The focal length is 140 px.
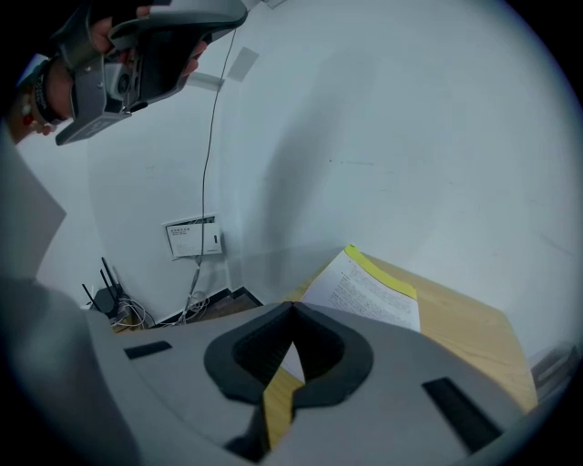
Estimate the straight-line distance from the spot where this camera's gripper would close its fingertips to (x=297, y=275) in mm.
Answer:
534

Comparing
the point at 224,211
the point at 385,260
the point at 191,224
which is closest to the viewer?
the point at 385,260

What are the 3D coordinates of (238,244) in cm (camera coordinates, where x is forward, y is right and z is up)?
(89.0, -36.8, -7.5)

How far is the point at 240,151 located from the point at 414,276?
3.072 feet

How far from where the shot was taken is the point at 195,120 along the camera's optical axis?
52.1 centimetres

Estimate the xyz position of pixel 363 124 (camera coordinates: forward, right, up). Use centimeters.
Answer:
(30.3, 19.8, 30.9)

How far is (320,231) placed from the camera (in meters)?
0.489

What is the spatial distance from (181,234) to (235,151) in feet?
1.809

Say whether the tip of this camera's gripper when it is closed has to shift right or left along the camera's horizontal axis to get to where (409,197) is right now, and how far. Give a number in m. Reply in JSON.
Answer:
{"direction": "right", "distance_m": 0.308}

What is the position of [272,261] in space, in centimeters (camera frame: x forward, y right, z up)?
(71.5, -10.5, -15.0)

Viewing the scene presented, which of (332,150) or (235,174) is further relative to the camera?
(235,174)

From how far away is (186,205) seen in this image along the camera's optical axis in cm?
65.2

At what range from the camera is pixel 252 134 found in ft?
1.892

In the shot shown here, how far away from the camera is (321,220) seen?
475mm

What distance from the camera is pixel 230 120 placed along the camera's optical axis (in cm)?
60.7

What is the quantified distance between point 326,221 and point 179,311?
1162mm

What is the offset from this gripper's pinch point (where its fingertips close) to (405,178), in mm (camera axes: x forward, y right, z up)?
(174, 297, 193)

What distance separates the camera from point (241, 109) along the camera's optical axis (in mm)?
582

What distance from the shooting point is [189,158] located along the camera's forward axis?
58.5cm

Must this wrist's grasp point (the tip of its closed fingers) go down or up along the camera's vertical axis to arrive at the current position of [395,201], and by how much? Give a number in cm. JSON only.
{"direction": "up", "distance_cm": 13.8}

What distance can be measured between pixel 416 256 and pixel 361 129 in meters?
0.388

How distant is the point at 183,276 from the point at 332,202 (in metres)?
0.963

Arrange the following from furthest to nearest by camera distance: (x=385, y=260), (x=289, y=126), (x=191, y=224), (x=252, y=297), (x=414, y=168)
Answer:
(x=252, y=297) > (x=191, y=224) > (x=289, y=126) > (x=385, y=260) > (x=414, y=168)

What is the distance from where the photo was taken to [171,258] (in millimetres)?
657

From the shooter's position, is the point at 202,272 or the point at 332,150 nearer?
the point at 332,150

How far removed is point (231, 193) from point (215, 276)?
592mm

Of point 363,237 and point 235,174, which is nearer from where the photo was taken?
point 363,237
